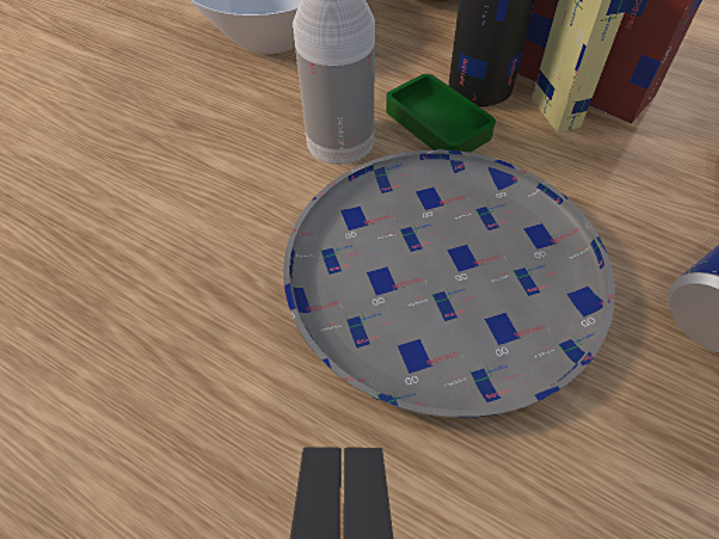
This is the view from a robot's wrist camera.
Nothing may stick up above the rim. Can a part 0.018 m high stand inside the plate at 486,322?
no
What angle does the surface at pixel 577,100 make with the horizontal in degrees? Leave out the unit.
90
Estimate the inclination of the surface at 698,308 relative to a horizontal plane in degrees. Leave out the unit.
90
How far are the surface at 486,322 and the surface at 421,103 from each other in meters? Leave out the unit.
0.207
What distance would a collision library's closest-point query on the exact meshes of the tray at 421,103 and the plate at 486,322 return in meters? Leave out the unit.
0.004
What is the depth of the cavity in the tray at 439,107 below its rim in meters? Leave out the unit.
0.011
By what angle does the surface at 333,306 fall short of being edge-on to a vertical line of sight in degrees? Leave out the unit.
90
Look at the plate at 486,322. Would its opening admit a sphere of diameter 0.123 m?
yes
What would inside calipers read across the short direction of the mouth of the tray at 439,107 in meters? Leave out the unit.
0.040
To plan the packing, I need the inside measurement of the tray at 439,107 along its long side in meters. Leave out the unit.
0.073
